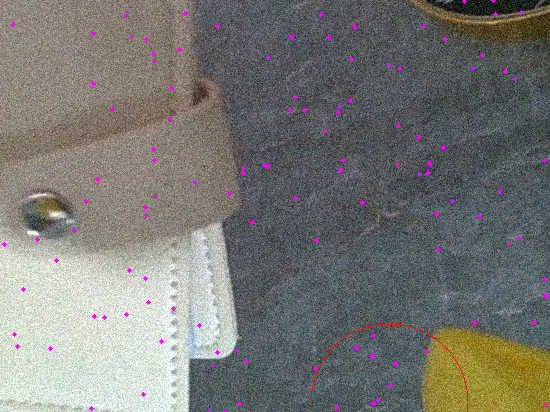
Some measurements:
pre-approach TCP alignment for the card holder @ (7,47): 32 mm left, 35 mm up
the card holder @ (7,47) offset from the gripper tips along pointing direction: 38 mm
